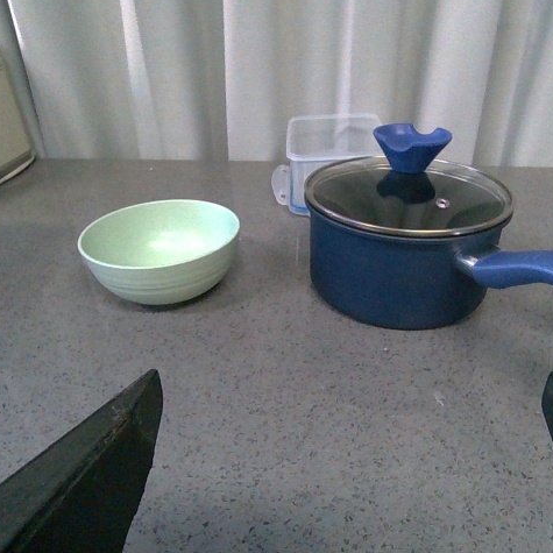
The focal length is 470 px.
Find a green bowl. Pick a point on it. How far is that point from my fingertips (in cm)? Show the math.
Where the fingertips would meet: at (341, 383), depth ~ 10.0 cm
Green bowl: at (160, 252), depth ~ 45.3 cm
Forward = object depth - fingertip depth = 45.3 - 10.0 = 35.3 cm
Right of the fingertips ~ -15.0 cm
Down from the fingertips ~ -4.9 cm
Distance = sqrt(forward**2 + right**2 + down**2) = sqrt(35.3**2 + (-15.0)**2 + (-4.9)**2) = 38.7 cm
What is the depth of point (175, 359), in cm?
34.1
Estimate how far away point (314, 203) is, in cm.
36.4
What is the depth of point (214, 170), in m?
0.709
